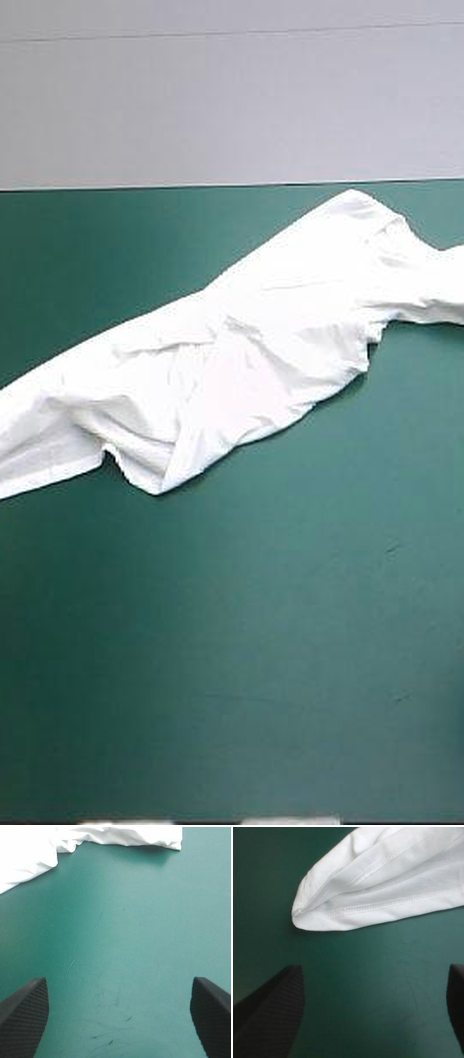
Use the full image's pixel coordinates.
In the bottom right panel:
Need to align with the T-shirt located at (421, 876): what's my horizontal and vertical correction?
4.2 cm right, 1.5 cm up
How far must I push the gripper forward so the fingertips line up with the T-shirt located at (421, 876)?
about 14.0 cm
